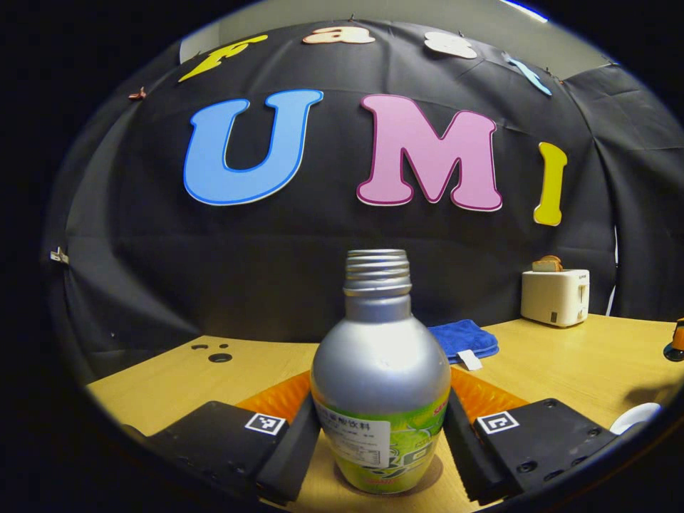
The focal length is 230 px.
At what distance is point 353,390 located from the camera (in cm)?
7.4

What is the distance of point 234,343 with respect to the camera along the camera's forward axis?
17.32 inches

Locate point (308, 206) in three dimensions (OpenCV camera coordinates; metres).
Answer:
(-0.070, -0.114, 0.454)

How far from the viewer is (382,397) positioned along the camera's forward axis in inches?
2.73

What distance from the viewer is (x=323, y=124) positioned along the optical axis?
447 mm

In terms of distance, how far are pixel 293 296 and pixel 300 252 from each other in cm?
10.2

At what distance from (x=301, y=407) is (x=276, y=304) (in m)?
0.385

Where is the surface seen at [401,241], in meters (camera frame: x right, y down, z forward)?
(0.118, -0.035, 0.443)

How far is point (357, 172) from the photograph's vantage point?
0.444 meters

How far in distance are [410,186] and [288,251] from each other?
28.9 cm

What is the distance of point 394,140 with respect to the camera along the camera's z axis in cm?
43.6

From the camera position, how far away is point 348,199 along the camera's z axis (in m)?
0.447

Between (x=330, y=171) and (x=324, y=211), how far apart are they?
9.9cm

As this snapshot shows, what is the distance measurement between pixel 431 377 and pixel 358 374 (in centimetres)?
3.0

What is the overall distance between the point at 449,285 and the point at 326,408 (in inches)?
17.07

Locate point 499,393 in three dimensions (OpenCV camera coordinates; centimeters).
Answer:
(7.4, 7.9, 7.3)

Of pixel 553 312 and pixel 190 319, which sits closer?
pixel 553 312

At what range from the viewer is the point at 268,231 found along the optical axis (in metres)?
0.460

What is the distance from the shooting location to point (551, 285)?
13.73 inches
